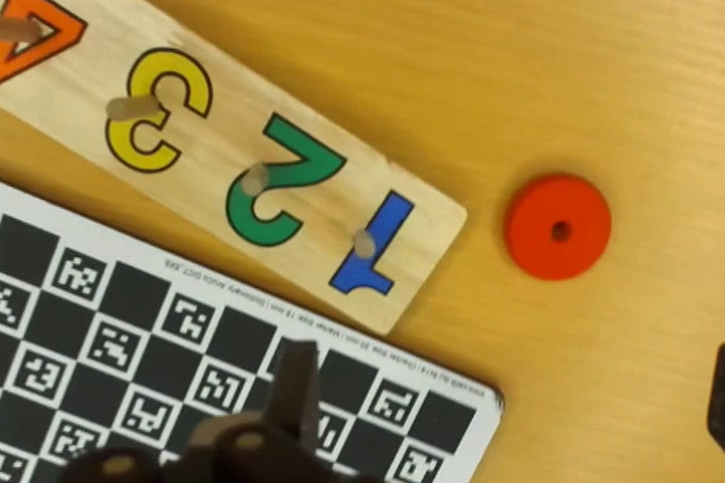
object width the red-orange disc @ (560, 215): 3.6 centimeters
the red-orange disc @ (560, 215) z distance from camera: 25.0 centimeters
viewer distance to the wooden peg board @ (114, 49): 23.0 centimeters
